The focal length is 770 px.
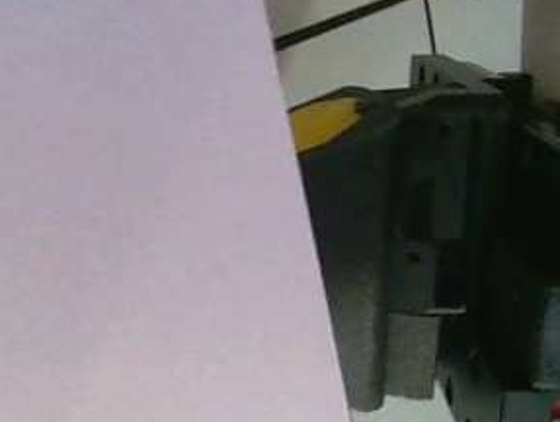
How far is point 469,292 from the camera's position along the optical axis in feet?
0.51

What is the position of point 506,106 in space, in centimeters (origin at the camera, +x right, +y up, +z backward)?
(4.2, 1.9, -14.8)

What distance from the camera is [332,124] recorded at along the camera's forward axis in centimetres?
15.6

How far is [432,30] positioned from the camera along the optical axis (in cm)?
30.0

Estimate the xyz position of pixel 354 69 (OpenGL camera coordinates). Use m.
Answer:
(0.024, 0.046, -0.258)

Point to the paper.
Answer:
[102,161]

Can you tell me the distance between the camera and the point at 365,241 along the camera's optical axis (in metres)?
0.15

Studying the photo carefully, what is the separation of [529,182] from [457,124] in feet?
0.06

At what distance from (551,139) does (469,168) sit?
1.6 cm

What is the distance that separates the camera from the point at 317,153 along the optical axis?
0.471 feet

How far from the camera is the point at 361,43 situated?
0.26 m

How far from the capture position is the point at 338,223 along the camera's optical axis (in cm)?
14.7

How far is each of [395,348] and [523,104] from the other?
0.06m

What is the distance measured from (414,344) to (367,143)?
4.3cm

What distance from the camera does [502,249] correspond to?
0.472 ft
